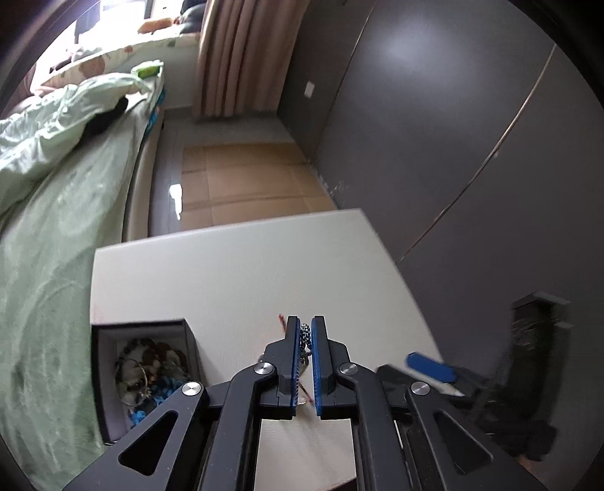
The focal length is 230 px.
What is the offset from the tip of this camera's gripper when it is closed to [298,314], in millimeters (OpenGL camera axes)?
(-6, -24, -132)

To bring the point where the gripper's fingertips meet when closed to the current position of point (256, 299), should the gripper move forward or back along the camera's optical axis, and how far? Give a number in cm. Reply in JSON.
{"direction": "forward", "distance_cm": 12.9}

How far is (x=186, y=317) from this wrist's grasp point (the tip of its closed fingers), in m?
0.16

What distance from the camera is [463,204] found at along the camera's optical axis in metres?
0.49

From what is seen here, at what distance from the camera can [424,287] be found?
26.00 inches

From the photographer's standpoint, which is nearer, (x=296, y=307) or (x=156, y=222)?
(x=296, y=307)

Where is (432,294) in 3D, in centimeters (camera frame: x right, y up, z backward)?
(40.0, -9.6, -63.5)

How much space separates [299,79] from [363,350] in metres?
1.43

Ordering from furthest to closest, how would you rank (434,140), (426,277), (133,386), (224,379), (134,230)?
(426,277)
(434,140)
(134,230)
(224,379)
(133,386)

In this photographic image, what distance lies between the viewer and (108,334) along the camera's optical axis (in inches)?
6.12

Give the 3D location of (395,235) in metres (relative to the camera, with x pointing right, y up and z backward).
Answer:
(0.314, 0.094, -0.746)

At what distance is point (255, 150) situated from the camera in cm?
114.1

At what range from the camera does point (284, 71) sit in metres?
1.09

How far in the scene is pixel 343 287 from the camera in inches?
11.62

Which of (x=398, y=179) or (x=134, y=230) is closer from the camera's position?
(x=134, y=230)

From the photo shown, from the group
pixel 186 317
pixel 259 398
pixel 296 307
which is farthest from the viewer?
pixel 296 307

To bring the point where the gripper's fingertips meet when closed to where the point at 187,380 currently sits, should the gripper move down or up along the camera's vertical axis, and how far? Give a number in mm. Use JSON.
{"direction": "down", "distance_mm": 71}

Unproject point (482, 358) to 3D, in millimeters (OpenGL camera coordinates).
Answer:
(506, -269, -467)

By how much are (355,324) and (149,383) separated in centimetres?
23.6

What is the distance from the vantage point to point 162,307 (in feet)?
0.73

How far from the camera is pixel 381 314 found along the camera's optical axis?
28.6 centimetres

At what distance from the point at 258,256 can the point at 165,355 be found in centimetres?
16.4

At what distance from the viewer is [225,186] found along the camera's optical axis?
940mm

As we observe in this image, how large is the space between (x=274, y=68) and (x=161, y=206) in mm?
1075

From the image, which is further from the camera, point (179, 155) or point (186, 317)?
point (179, 155)

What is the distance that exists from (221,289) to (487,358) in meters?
0.68

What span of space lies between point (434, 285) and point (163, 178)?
3.835ft
